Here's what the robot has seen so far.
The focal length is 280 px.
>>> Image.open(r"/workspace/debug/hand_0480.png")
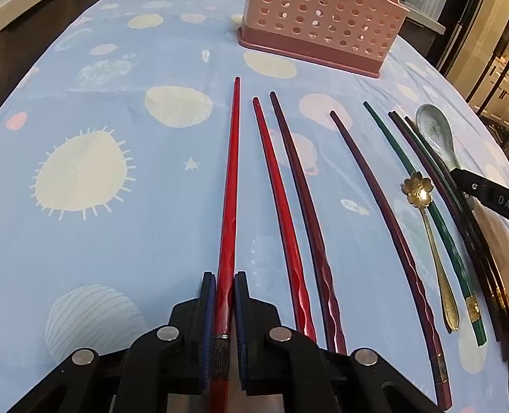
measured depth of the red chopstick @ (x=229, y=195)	154 millimetres.
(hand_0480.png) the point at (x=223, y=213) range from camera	147 millimetres.
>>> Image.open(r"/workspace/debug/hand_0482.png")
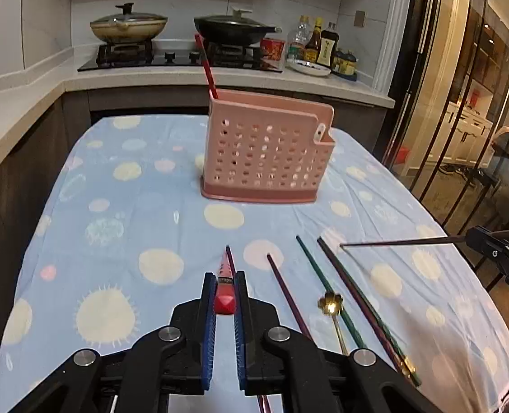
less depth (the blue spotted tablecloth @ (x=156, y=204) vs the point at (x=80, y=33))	The blue spotted tablecloth @ (x=156, y=204).
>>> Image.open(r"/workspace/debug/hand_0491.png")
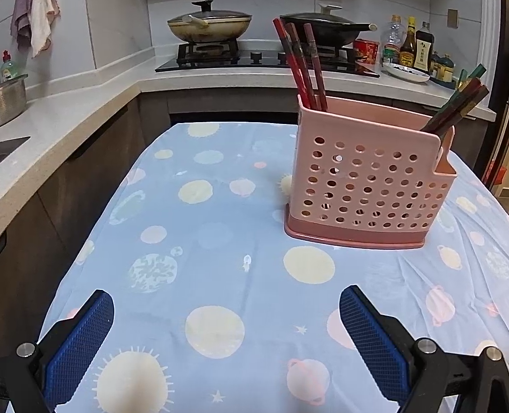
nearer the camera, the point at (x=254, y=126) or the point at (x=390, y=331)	The point at (x=390, y=331).
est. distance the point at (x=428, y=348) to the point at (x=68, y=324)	119 millimetres.
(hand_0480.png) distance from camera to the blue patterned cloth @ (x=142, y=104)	183 millimetres.
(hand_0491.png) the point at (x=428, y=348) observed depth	66 millimetres.
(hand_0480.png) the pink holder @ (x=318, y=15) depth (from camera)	240 millimetres.
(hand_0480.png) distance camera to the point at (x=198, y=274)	126 millimetres.
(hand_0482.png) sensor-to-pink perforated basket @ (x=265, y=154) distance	368 millimetres.
